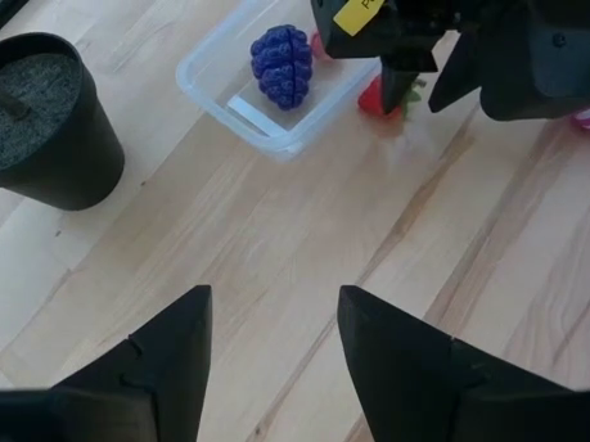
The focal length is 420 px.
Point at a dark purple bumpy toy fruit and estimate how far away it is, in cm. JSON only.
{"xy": [280, 50], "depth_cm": 30.9}
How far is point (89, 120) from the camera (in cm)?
28.6
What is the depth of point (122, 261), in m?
0.328
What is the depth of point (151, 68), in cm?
39.6
